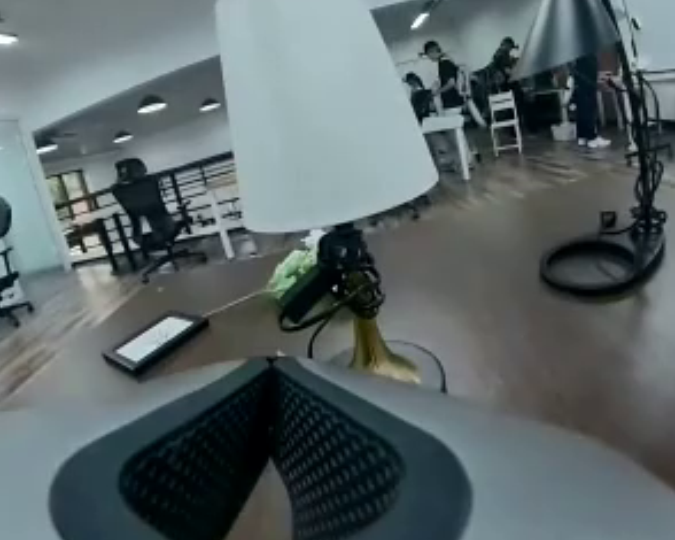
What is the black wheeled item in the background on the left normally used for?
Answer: Sitting on at a desk
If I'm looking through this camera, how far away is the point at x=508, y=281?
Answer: 46.4 cm
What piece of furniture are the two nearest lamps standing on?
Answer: They are standing on the brown table.
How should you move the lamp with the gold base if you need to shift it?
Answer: Grip it gently by its base and watch that the cable doesn't snag.
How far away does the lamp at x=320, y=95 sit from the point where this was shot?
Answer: 17.7 cm
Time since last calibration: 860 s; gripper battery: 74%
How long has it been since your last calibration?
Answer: 860 s
